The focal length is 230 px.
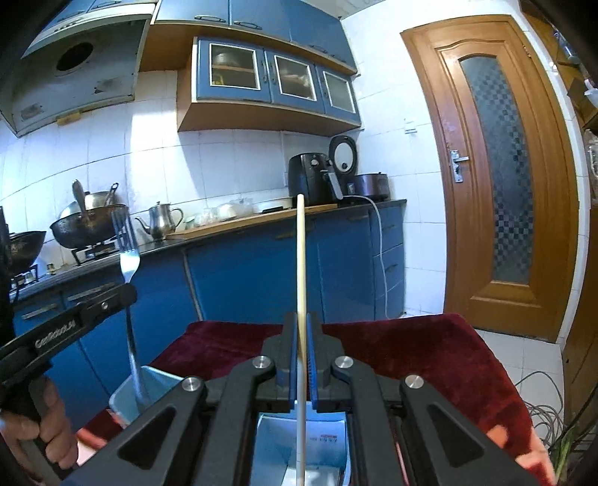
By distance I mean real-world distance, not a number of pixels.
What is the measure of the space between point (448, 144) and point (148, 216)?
5.109 ft

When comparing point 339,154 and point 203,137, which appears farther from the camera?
point 339,154

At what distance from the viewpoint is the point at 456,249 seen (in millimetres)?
1074

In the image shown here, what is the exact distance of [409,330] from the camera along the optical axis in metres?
0.35

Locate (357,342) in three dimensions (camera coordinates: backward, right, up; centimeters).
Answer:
(-35.2, 9.4, -13.7)

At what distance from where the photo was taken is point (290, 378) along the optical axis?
0.07 m

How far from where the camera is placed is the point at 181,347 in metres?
0.39

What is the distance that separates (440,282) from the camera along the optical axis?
1.22m

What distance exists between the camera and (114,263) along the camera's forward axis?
1.358 ft

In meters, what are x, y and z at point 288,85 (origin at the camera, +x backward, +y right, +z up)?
(-0.918, -0.057, 0.887)

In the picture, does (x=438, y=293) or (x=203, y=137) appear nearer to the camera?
(x=203, y=137)

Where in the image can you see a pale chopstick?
(299,261)

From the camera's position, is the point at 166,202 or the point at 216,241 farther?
the point at 166,202

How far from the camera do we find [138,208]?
83.0 centimetres

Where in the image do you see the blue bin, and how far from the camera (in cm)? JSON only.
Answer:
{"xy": [325, 422], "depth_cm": 12.8}

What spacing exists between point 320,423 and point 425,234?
1.36 metres

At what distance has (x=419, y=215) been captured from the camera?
1.23 m

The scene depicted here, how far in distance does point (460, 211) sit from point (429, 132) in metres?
0.49

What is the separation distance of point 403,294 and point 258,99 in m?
1.42
